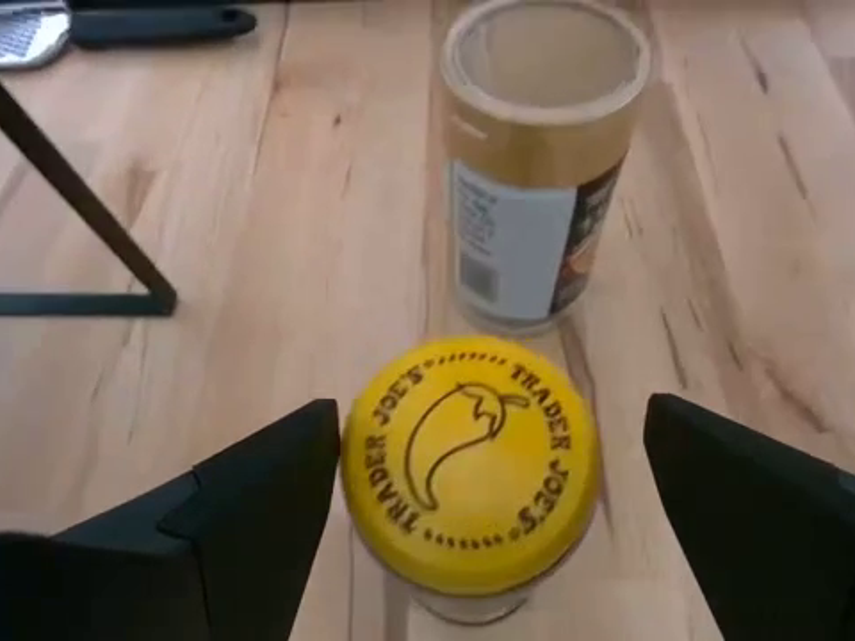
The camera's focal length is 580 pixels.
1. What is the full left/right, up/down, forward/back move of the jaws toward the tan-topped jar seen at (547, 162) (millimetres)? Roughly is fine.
right 18; up 44; forward 68
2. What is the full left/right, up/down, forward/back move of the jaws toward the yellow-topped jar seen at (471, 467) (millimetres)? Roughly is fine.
left 5; down 4; back 8
